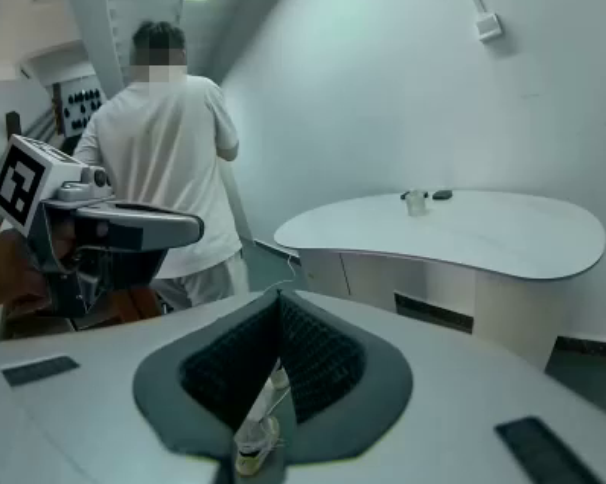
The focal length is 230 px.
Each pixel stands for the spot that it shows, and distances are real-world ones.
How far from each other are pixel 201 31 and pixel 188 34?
0.142m

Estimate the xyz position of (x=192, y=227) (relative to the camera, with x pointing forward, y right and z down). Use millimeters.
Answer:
(197, -100, -10)

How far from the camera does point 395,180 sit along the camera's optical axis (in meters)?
1.120

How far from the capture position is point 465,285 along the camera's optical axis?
1.040 metres

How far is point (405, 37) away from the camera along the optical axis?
67.9 centimetres

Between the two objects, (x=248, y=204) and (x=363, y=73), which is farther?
(x=248, y=204)

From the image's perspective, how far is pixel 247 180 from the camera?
2712mm

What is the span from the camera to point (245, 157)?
247.4cm

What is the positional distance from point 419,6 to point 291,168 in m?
1.417

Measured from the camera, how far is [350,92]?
1.037 m

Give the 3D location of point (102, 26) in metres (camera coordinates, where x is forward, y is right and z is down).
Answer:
(0.766, -1.369, -1.368)

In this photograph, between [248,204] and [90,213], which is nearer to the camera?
[90,213]

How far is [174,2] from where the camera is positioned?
1.001 metres

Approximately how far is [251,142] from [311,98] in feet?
3.588

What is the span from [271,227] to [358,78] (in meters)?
1.968

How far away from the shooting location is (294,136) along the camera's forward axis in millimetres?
1591

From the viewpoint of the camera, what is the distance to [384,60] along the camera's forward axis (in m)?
0.809

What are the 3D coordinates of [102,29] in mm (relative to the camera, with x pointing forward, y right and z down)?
(792, -1394, -1372)

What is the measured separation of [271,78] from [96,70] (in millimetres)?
1632

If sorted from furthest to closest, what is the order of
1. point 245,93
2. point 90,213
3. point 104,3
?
point 245,93
point 104,3
point 90,213

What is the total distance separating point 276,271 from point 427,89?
2.081 m

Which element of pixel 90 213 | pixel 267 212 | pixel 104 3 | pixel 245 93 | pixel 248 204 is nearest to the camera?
pixel 90 213
